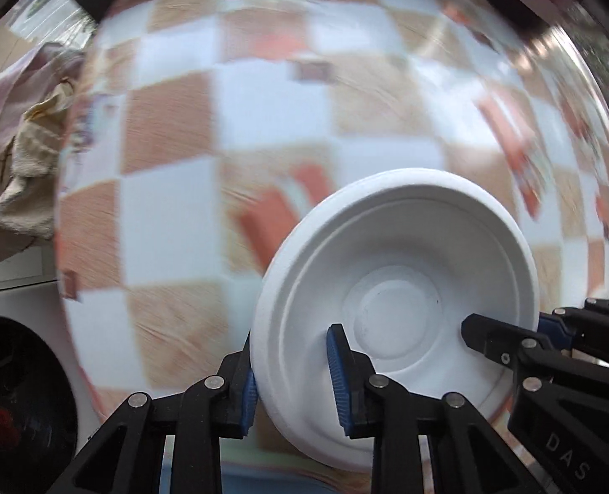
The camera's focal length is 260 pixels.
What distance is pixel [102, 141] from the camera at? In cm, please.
13 centimeters

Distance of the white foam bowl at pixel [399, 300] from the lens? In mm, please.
121 millimeters

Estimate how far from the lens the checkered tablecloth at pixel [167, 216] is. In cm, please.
13 centimeters

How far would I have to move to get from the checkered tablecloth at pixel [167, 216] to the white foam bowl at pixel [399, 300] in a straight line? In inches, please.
5 inches

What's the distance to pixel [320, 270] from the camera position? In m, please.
0.10 meters

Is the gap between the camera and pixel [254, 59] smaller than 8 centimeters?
nope

